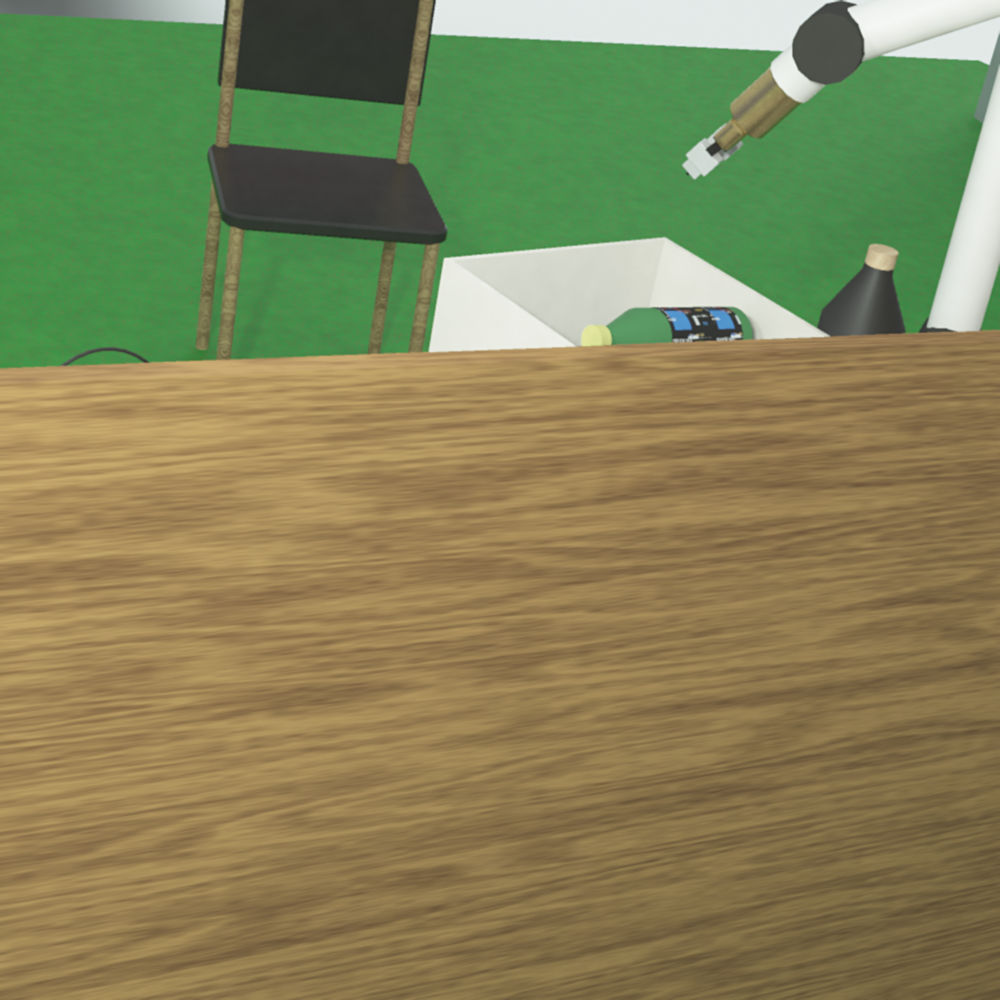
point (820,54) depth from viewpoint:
204 centimeters.
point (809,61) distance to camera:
204 centimeters.
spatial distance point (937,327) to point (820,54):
36 centimeters.
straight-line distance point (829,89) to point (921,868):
562 centimeters.
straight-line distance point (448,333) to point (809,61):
54 centimeters.
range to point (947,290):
214 centimeters.
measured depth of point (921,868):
170 centimeters.
